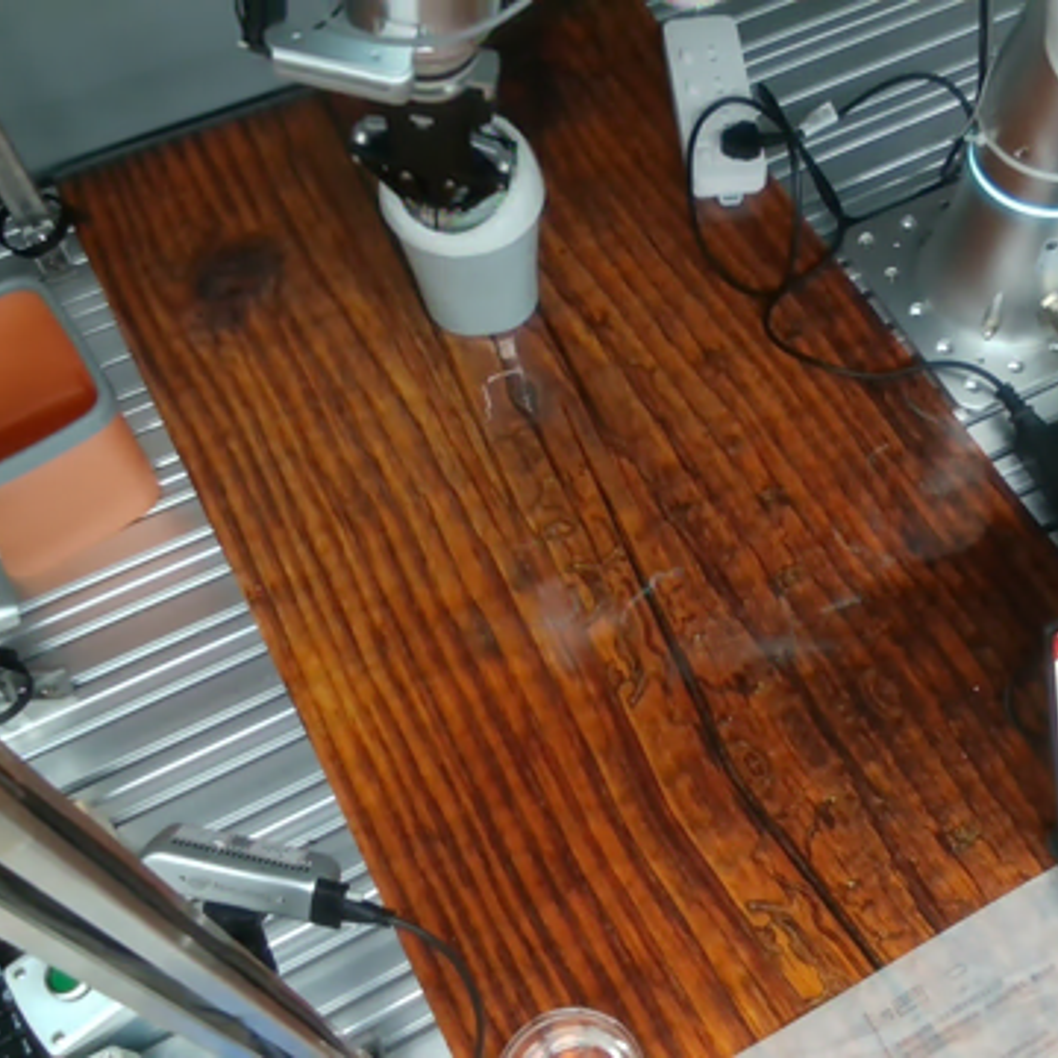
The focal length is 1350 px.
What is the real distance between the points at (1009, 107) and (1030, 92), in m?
0.028
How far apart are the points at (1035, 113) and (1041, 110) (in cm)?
0.6
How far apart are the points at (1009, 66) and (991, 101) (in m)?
0.040
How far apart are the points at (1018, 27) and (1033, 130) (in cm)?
7.5
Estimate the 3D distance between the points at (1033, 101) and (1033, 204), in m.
0.101
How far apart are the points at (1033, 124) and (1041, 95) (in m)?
0.029
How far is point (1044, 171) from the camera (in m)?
1.042
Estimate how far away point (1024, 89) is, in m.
0.995
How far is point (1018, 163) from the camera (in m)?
1.048
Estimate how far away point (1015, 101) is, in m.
1.010
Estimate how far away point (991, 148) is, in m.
1.062
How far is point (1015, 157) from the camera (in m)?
1.045
